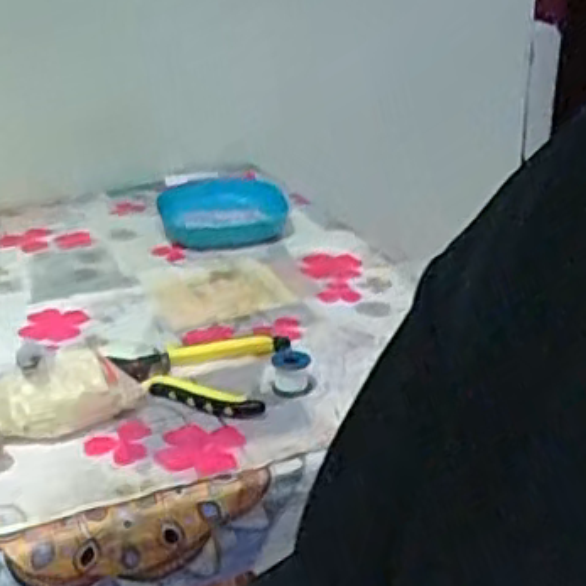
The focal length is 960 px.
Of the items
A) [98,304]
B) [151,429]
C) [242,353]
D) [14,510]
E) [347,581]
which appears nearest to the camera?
[347,581]

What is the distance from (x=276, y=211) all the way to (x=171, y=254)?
0.143 m

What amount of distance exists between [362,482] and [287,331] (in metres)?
0.498

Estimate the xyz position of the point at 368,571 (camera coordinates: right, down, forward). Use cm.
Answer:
(2.4, 8.9, 30.5)

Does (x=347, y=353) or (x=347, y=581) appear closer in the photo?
(x=347, y=581)

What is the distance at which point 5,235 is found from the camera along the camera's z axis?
40.33 inches

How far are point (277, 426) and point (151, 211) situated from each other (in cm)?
44.1

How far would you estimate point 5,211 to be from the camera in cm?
106.0

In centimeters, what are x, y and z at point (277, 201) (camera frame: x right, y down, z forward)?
(-1.7, -10.0, 106.6)

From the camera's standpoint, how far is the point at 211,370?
768 mm

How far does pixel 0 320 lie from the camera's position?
871mm

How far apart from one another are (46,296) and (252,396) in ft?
0.922

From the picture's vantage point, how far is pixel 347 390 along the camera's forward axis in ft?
2.453

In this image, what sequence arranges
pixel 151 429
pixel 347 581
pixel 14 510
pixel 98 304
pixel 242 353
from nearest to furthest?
pixel 347 581 → pixel 14 510 → pixel 151 429 → pixel 242 353 → pixel 98 304

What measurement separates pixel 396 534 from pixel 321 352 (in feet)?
1.619

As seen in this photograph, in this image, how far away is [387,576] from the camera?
29.9 centimetres

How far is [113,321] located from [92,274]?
11.3 cm

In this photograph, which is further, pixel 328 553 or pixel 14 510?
pixel 14 510

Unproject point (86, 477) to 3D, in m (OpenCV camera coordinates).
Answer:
(-0.142, 0.127, 0.647)

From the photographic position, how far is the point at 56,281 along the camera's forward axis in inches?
37.03

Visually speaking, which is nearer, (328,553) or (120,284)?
(328,553)

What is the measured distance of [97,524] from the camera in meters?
0.613

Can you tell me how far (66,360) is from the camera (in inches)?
26.89
